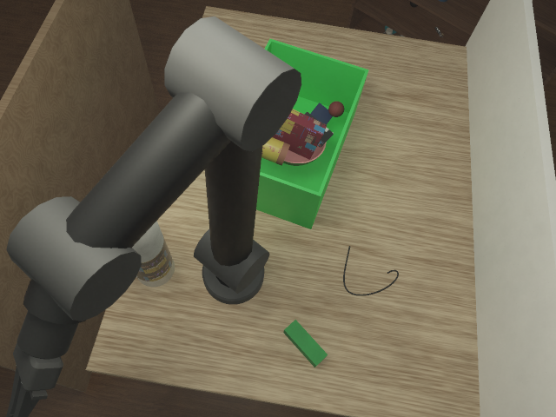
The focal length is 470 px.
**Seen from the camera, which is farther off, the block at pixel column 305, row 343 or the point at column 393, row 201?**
the point at column 393, row 201

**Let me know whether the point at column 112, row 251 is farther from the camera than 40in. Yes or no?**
no

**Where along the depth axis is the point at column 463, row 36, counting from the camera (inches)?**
82.6in

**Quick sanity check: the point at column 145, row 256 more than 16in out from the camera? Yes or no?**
yes

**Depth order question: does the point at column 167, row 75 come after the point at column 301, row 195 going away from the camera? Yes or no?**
no

